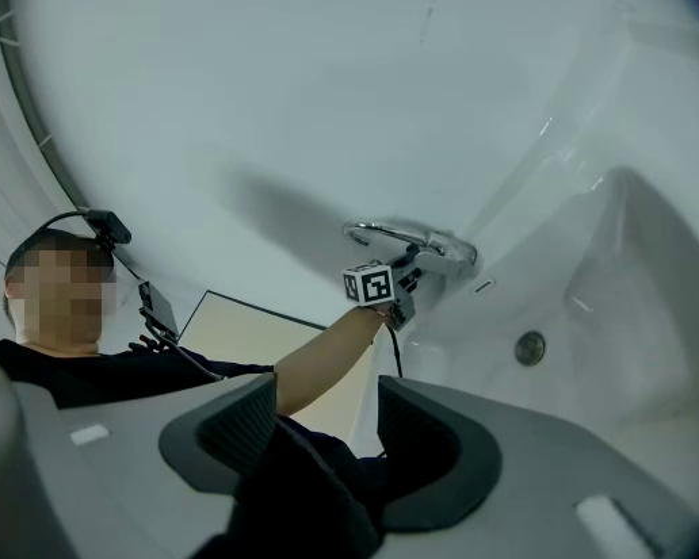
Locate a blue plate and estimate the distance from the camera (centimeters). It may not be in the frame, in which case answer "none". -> none
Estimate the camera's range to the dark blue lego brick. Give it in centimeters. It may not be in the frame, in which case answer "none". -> none
